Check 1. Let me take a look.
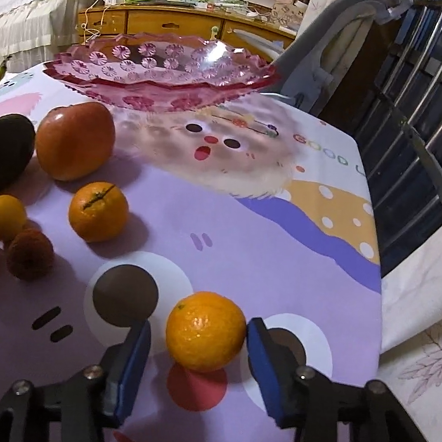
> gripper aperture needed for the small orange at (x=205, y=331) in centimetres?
3.7 cm
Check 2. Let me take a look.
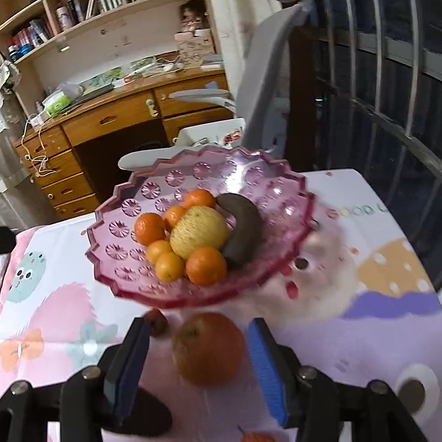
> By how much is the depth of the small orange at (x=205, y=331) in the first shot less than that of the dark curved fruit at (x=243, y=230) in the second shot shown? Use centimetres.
17.6 cm
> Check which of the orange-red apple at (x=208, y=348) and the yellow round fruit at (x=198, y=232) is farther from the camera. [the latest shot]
the yellow round fruit
